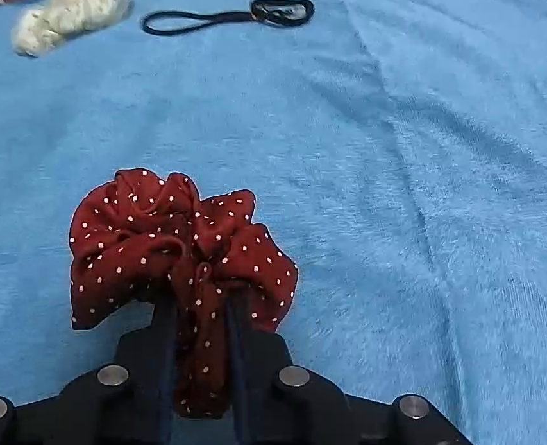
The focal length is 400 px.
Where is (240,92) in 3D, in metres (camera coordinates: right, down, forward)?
(-0.020, -0.088, 0.255)

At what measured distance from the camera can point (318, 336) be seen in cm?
16.0

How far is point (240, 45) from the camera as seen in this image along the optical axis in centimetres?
28.9

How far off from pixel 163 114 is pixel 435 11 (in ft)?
0.890

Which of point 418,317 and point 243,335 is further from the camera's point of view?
point 418,317

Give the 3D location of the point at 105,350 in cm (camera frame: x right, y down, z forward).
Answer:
(-7.2, 5.8, 15.6)

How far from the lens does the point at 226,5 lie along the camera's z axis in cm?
33.6

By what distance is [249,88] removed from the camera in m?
0.257

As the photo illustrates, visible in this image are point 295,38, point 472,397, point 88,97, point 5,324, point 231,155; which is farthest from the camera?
point 295,38

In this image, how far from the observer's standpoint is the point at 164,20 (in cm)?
31.7

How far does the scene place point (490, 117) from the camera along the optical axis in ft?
0.726

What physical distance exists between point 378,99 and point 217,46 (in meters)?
0.139

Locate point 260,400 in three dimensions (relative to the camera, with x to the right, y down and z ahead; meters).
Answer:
(-0.001, 0.037, 0.076)

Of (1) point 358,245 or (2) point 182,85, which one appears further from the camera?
(2) point 182,85

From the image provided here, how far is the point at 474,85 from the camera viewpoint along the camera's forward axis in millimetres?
241

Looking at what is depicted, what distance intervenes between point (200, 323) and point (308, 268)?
0.080 meters

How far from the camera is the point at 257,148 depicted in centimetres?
22.4

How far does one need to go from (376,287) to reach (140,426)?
128 mm

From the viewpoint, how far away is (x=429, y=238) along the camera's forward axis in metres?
0.183

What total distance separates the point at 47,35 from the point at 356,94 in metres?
0.284

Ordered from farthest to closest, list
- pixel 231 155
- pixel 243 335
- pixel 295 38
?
pixel 295 38 > pixel 231 155 > pixel 243 335

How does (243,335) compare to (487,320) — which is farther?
(487,320)
